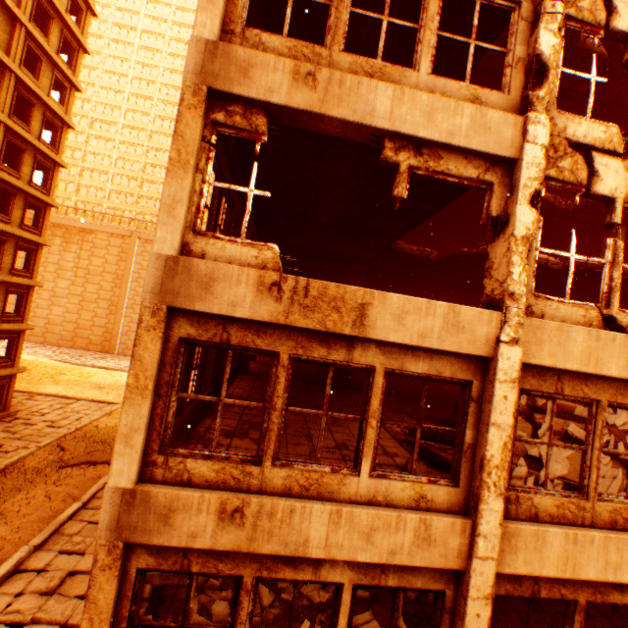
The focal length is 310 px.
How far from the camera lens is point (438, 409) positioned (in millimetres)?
12727

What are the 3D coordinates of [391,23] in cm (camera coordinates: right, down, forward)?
(118, -446, 481)

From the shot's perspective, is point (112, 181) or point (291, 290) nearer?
point (291, 290)

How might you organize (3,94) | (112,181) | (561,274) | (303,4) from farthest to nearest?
1. (112,181)
2. (3,94)
3. (561,274)
4. (303,4)

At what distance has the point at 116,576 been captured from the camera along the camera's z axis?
3916 millimetres

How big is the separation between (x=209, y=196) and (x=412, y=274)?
2424 inches

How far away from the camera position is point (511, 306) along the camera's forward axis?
459 centimetres

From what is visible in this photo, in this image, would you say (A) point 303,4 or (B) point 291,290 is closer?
(B) point 291,290

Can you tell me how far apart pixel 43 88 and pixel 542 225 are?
30940mm

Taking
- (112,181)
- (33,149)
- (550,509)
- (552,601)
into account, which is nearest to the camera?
(550,509)

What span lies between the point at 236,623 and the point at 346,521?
196 centimetres

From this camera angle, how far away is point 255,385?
11.8 meters

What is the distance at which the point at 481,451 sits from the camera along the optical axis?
4.49 meters

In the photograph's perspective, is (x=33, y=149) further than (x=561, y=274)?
Yes

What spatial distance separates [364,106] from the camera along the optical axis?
4492mm

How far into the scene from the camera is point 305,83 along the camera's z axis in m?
4.41

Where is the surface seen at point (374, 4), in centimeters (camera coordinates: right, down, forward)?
(115, -588, 596)

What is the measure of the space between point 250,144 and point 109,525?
20.8ft

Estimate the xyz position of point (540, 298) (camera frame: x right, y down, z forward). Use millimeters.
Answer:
(3475, -234, 4824)

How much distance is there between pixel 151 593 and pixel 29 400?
1117 inches

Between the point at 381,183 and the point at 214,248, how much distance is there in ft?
13.4

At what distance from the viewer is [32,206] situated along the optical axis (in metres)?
22.5

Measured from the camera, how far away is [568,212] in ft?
41.8
